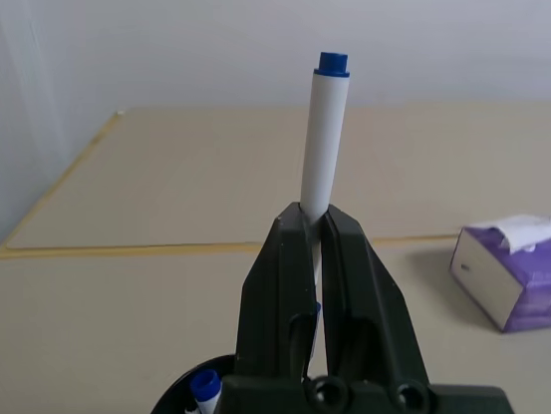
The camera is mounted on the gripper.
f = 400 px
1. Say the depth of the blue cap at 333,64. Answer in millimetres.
105
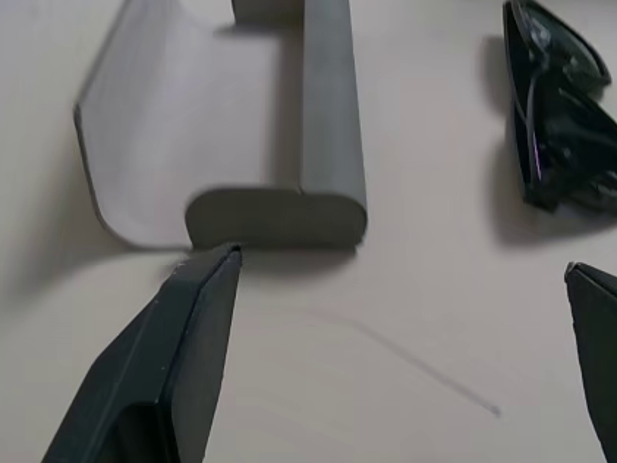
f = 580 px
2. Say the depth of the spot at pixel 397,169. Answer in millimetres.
233
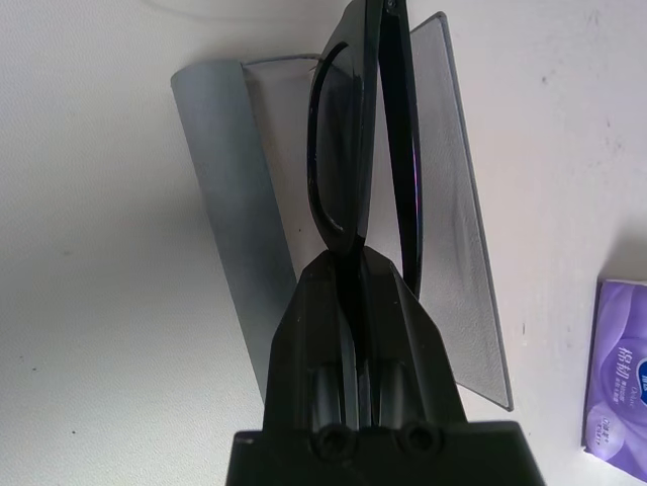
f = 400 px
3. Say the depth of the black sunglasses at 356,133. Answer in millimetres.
110
